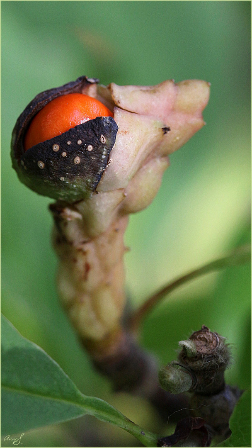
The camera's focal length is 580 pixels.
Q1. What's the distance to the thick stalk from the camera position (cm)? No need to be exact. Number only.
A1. 7

